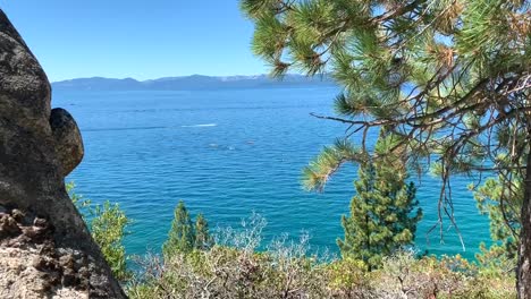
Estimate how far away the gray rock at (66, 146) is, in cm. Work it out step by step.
Edge pixels: (56, 107), (70, 172)
Physical size ≈ 29.1 cm
Size in the image = √((70 − 56)² + (172 − 107)²) = 66 px
Focal length ≈ 470 px
Depth = focal length × physical size ÷ size in the image = 470 × 29.1 ÷ 66 = 207.2 cm
